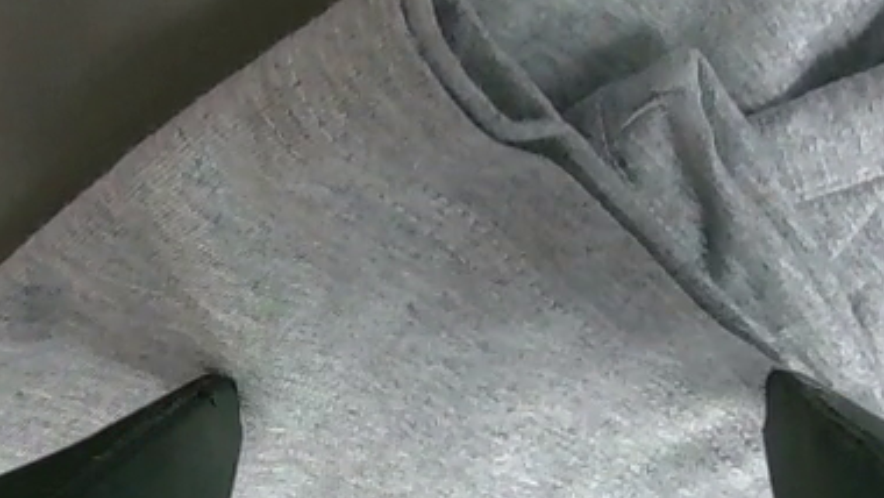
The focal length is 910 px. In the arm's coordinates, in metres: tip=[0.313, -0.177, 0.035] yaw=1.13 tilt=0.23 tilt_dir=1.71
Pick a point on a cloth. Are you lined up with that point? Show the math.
Cloth: pixel (808, 61)
Spot straight below the gripper: (495, 388)
Gap right in the picture: about 0.048 m
Gap up in the picture: about 0.050 m
Picture right, in the arm's axes = (cos(yaw), sin(yaw)) = (cos(1.13), sin(1.13)) = (0.427, 0.904)
Picture up, in the arm's axes = (-sin(yaw), cos(yaw)) = (-0.904, 0.427)
Move = gap right * picture right + gap up * picture up = 0.048 * (0.427, 0.904) + 0.050 * (-0.904, 0.427) = (-0.025, 0.065) m
Goal = tip + move = (0.313, -0.177) + (-0.025, 0.065) = (0.288, -0.112) m
Length of the move = sqrt((-0.025)^2 + 0.065^2) = 0.070 m
Lined up (within 0.02 m)? 0.070 >= 0.02, so no
